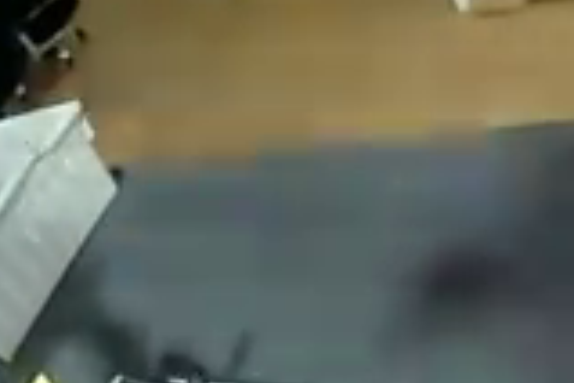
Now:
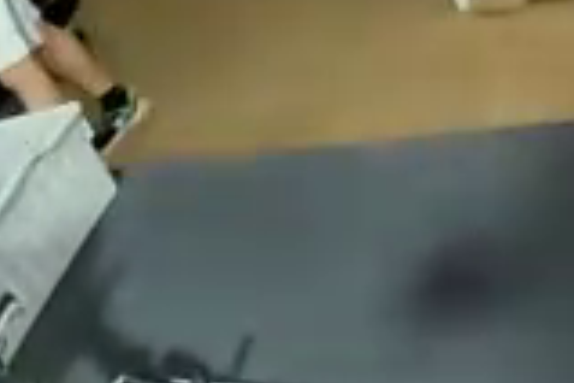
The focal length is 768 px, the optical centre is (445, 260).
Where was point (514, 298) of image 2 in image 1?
[511, 297]
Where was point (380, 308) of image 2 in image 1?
[377, 309]
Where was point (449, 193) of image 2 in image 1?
[447, 193]
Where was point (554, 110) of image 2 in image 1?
[553, 110]
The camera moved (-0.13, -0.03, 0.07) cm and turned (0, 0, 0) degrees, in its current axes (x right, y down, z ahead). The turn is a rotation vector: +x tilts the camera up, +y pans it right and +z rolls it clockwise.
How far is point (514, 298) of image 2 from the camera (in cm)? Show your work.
Match in image 1: (511, 297)
Lens distortion: small
Without the rotation = (511, 297) rotated by (0, 0, 0) degrees = (511, 297)
Disparity in x = 511 - 514 = -3 px, too small to triangulate
Depth by eye ≈ 34.9 cm
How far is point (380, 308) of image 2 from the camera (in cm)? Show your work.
Match in image 1: (377, 309)
Lens distortion: small
Without the rotation = (377, 309) rotated by (0, 0, 0) degrees = (377, 309)
Disparity in x = 377 - 380 = -3 px, too small to triangulate
Depth by eye ≈ 37.6 cm
